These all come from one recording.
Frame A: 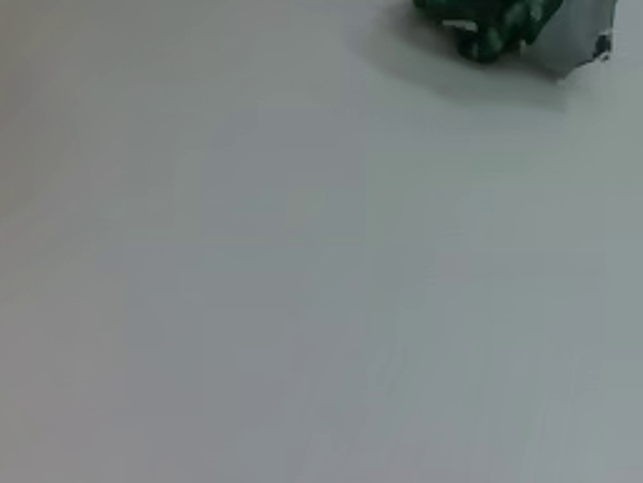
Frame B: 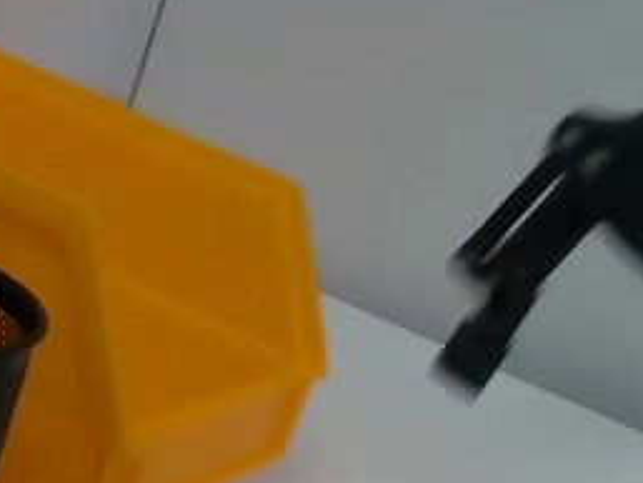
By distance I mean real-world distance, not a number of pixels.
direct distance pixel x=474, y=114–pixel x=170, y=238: 35 cm
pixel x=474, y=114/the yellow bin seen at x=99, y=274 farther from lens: pixel x=474, y=114
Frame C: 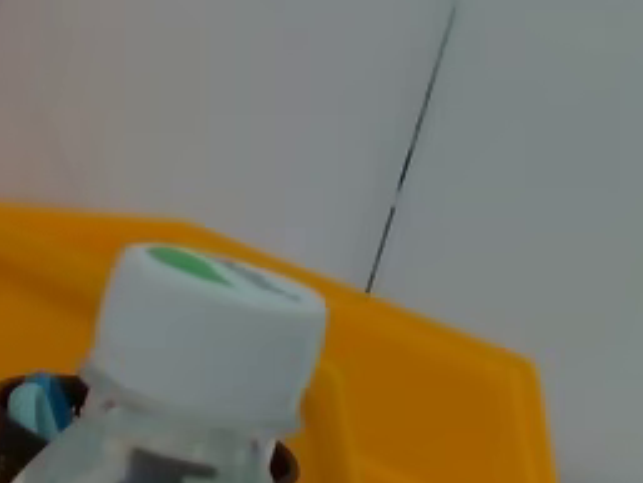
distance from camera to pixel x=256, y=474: 22 cm
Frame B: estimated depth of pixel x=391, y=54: 90 cm
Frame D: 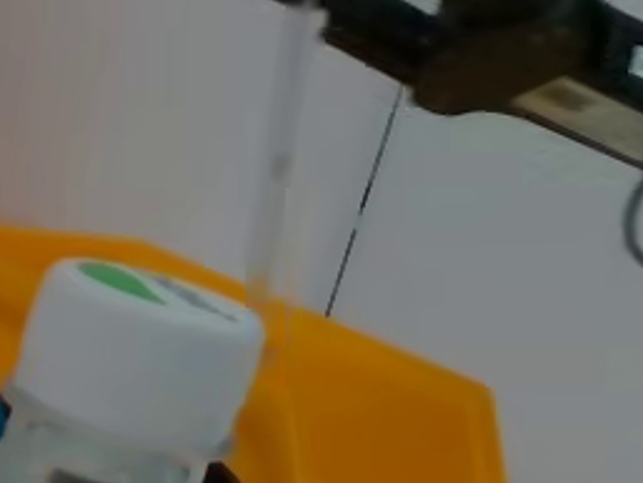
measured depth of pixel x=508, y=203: 92 cm
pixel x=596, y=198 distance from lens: 90 cm
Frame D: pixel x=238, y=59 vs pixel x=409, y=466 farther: pixel x=238, y=59
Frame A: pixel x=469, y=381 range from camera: 27 cm
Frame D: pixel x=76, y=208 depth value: 70 cm
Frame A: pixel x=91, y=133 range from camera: 28 cm
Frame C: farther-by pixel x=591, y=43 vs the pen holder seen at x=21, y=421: 51 cm
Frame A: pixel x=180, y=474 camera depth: 24 cm
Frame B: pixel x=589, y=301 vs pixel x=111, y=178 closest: pixel x=111, y=178
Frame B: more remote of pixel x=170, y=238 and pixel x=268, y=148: pixel x=268, y=148
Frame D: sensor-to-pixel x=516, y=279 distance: 92 cm
